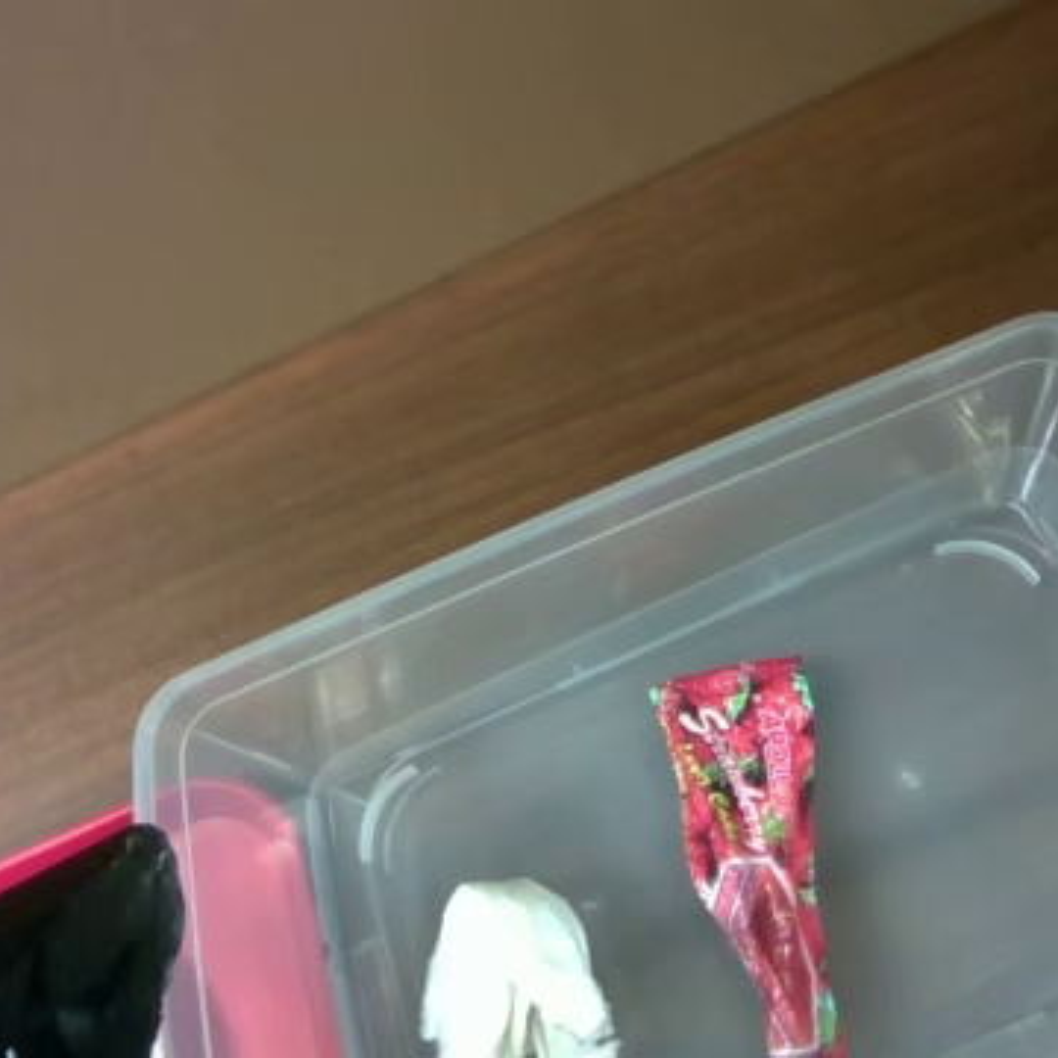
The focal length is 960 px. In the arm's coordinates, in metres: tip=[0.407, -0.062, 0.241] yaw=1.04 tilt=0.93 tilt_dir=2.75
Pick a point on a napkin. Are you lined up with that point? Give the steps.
Napkin: pixel (518, 971)
Where the gripper would land if lowered vertically: (776, 983)
Gap right in the picture ≈ -0.077 m
Gap up in the picture ≈ 0.003 m
Picture right, in the arm's axes = (cos(yaw), sin(yaw)) = (cos(1.04), sin(1.04)) = (0.506, 0.862)
Picture up, in the arm's axes = (-sin(yaw), cos(yaw)) = (-0.862, 0.506)
Move = gap right × picture right + gap up × picture up = -0.077 × (0.506, 0.862) + 0.003 × (-0.862, 0.506) = (-0.042, -0.065) m
Goal = tip + move = (0.407, -0.062) + (-0.042, -0.065) = (0.365, -0.127) m
Distance to move = √((-0.042)² + (-0.065)²) = 0.077 m
Lined up (within 0.02 m)? 0.077 ≥ 0.02, so no
